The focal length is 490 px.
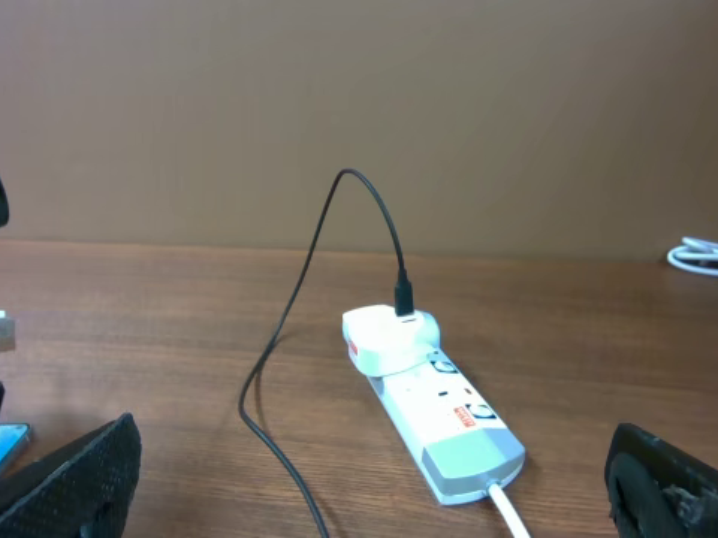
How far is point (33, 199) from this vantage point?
68.5 centimetres

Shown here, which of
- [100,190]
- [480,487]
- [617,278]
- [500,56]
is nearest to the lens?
[480,487]

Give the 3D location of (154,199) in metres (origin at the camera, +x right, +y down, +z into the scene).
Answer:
(-0.275, -0.094, 0.661)

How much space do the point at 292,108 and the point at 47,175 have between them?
0.359m

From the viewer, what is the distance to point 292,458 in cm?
33.2

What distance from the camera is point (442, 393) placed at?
351 millimetres

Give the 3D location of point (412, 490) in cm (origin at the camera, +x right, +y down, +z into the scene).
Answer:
(3.4, 14.0, 30.5)

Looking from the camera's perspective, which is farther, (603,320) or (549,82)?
(549,82)

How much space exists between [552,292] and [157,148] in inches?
20.36

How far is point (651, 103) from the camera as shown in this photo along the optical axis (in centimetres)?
53.0

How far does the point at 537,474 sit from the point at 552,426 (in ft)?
0.160

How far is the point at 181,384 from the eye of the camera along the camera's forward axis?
40.6 cm

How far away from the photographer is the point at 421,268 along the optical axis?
60.2cm

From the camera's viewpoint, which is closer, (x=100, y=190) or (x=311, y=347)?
(x=311, y=347)

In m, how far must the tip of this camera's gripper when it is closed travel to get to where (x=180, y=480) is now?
0.272

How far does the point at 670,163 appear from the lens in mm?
556

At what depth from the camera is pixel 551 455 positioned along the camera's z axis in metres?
0.329

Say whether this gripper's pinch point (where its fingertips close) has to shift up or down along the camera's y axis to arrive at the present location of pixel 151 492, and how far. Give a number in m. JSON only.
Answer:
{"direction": "down", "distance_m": 0.107}

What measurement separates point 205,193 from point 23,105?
9.88 inches

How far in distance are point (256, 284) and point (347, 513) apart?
1.068 feet

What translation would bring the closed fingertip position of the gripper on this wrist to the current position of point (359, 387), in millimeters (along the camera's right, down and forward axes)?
(-2, 62, 302)

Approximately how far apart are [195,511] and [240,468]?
3.8cm

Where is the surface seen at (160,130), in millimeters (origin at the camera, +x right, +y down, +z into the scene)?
(-250, -175, 617)

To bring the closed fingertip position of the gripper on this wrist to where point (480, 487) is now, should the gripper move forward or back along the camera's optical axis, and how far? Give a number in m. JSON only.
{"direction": "forward", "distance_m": 0.195}

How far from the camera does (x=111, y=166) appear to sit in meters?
0.648

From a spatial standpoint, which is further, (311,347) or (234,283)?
(234,283)

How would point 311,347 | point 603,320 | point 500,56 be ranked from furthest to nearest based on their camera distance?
point 500,56, point 603,320, point 311,347
